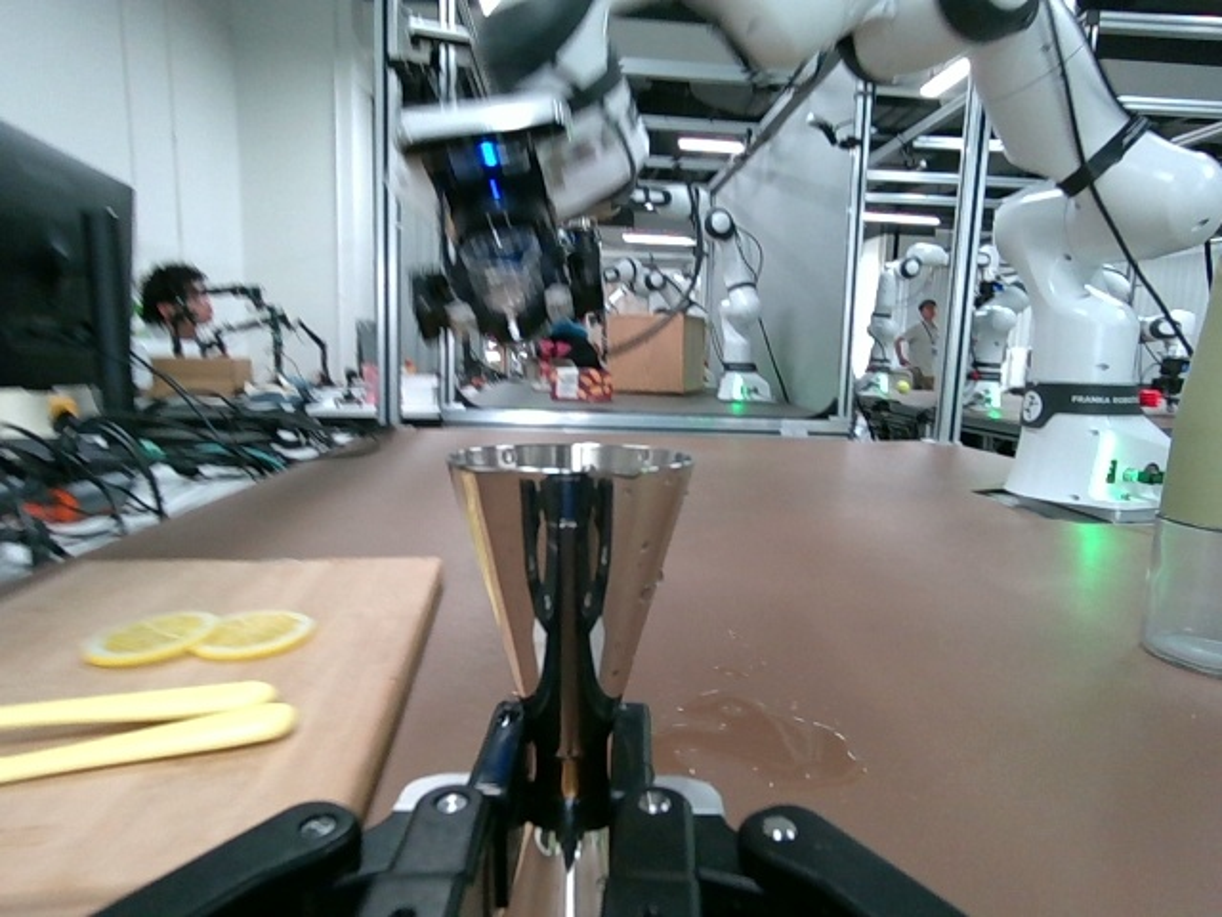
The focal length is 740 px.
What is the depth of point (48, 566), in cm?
50.8
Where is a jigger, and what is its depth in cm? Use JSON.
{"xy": [575, 520], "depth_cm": 11.8}
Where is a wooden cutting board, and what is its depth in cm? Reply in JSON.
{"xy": [90, 835], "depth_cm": 22.3}
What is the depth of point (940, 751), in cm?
32.0
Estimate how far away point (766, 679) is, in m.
0.390
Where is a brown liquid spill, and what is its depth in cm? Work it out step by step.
Position in the image: (722, 734)
Edges: (664, 726), (864, 767)
Apparent span = √((864 - 664)² + (767 - 726)²) = 204 px
Physical span ≈ 8.7 cm
Depth = focal length · physical span / apparent span = 740 · 8.7 / 204 = 31.6 cm
